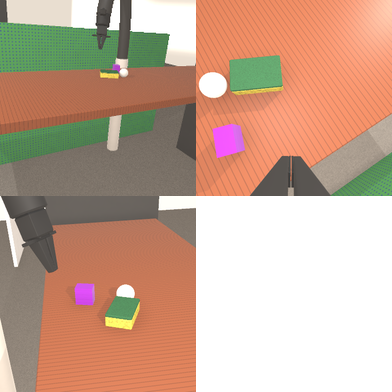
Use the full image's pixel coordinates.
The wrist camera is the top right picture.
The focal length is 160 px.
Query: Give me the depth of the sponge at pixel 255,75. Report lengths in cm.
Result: 26.3 cm
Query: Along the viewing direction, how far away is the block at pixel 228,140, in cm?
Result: 22.4 cm
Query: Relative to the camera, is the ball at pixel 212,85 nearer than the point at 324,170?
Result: yes
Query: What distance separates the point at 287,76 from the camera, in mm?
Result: 295 mm
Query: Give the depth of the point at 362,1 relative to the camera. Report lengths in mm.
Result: 339 mm
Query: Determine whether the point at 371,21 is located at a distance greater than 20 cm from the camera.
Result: yes
